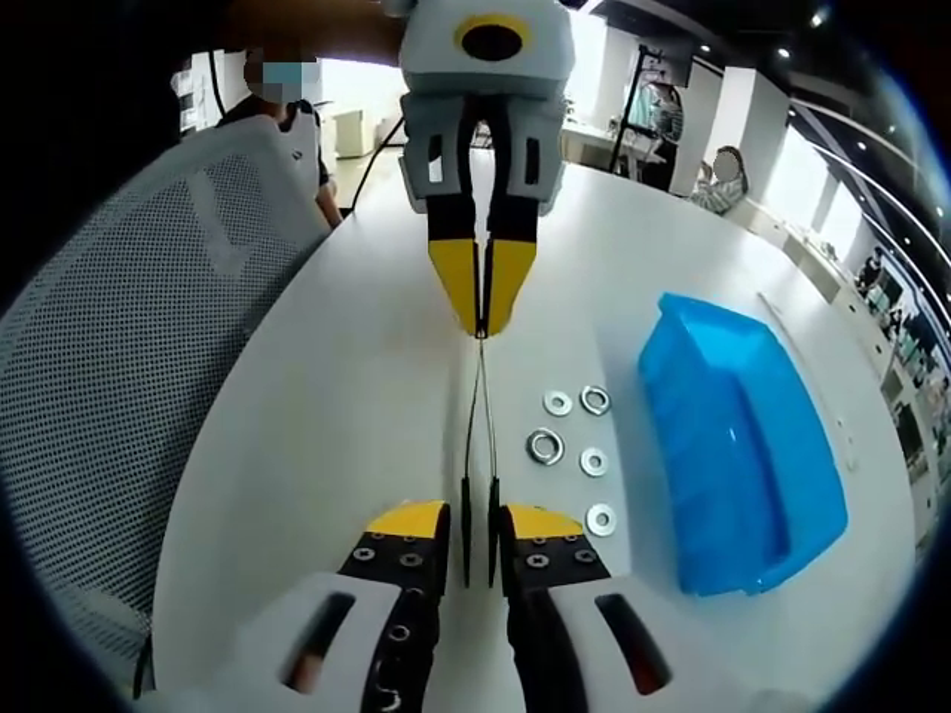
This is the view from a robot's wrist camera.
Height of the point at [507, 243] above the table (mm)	72
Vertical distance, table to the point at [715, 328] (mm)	38
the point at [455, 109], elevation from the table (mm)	128
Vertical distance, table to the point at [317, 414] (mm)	0
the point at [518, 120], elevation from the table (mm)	125
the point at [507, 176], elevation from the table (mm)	98
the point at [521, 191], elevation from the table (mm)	93
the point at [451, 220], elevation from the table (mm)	79
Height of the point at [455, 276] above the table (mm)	58
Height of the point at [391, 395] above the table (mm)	0
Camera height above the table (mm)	136
